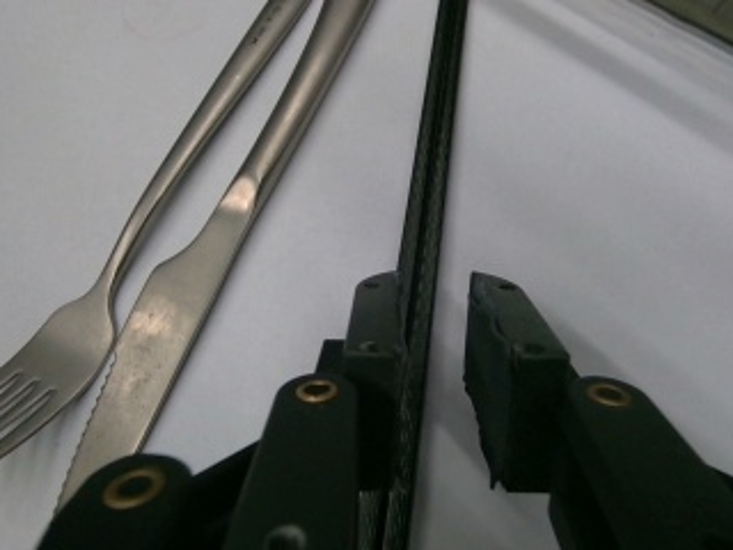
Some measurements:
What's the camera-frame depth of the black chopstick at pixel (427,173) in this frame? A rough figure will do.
14 cm
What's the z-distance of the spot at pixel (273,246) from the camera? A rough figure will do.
14 cm
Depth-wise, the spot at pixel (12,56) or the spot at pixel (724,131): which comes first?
The spot at pixel (724,131)
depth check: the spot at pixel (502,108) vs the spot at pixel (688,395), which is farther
The spot at pixel (502,108)
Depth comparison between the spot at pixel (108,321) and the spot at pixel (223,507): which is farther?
The spot at pixel (108,321)
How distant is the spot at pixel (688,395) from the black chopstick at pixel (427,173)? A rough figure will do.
9 cm
